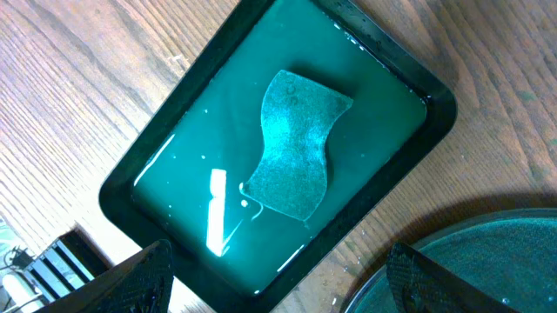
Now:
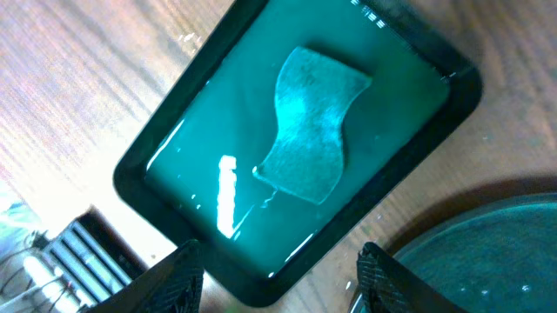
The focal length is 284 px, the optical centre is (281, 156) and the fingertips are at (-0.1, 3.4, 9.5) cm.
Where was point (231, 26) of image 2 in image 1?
[217, 49]
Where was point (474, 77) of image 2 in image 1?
[450, 99]
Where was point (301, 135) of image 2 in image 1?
[286, 154]
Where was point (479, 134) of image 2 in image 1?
[456, 152]
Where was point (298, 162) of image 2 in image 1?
[282, 180]
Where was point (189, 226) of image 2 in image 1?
[176, 243]
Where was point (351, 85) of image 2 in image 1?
[333, 106]
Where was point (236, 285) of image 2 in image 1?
[222, 303]
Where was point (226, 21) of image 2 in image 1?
[213, 44]
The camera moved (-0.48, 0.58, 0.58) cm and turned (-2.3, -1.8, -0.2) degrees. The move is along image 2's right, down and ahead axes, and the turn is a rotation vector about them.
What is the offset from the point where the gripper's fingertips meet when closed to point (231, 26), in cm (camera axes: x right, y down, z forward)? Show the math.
Match in image 1: (217, 49)
Lens distortion: small
Without the rotation = (217, 49) rotated by (2.3, 1.8, 0.2) degrees = (226, 36)
Shift in y = 36 − 26 = 10 px
Pixels from centre = 36 − 156 = -120 px
Depth = (focal length × move down − pixels from centre × move ahead) ÷ shift = (284 × 0.58 − (-120) × 0.58) ÷ 10 = (164.72 − (-69.6)) ÷ 10 = 234.32 ÷ 10 = 23.4 cm
Right of the camera ≈ -4.2 cm
Down from the camera ≈ -10.9 cm
From the fingertips = (right, down, depth) − fingertips = (-4.2, -10.9, 23.4) − (-0.1, 3.4, 9.5) = (-4.1, -14.3, 13.9) cm
Is that point where the fingertips would close? no
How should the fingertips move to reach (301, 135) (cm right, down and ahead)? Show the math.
Match in image 1: (286, 154)
Lens distortion: small
Without the rotation = (286, 154) rotated by (2.3, 1.8, 0.2) degrees = (295, 143)
Shift in y = 143 − 135 = 8 px, too small to triangulate
Depth by eye ≈ 23.6 cm
Right of the camera = (x − centre x) × depth ÷ focal length = (301 − 281) × 23.6 ÷ 284 = 1.7 cm
Down from the camera = (y − centre y) × depth ÷ focal length = (135 − 156) × 23.6 ÷ 284 = -1.7 cm
From the fingertips = (right, down, depth) − fingertips = (1.7, -1.7, 23.6) − (-0.1, 3.4, 9.5) = (1.8, -5.1, 14.1) cm
Is that point where the fingertips would close? no
